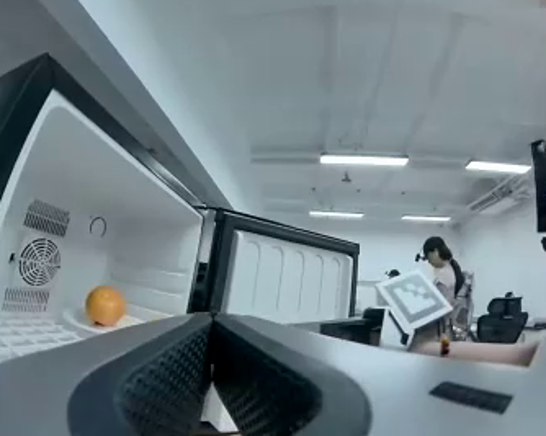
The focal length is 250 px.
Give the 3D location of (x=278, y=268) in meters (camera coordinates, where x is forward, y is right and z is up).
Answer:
(0.554, 0.014, -0.112)

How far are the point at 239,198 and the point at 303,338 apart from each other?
13.405 ft

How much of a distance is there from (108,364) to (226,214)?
44.0cm

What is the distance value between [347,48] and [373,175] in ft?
9.495

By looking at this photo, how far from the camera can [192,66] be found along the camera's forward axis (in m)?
1.972

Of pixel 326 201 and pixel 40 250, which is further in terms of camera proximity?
pixel 326 201

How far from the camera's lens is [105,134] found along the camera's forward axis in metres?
0.201

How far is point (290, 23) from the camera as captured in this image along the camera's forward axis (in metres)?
2.310

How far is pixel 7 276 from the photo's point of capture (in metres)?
0.235

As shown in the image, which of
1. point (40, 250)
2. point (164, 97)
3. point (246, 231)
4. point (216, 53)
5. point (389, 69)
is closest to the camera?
point (40, 250)

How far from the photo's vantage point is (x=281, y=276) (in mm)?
555

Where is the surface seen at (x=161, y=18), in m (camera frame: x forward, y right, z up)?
(1.375, -0.769, 1.519)

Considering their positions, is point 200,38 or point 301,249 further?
point 200,38

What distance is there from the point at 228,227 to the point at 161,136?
1722mm

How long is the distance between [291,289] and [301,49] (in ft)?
9.911

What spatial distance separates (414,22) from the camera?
2207 millimetres

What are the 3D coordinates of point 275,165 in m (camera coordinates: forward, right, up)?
(4.713, 0.066, 0.996)

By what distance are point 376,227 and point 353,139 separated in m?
3.153

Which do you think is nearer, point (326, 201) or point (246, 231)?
point (246, 231)

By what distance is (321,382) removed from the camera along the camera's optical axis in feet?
0.207

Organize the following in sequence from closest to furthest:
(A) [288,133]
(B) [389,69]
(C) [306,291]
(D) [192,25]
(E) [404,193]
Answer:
(C) [306,291] < (D) [192,25] < (B) [389,69] < (A) [288,133] < (E) [404,193]

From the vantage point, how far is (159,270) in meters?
0.459

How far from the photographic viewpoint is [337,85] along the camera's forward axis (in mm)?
3163
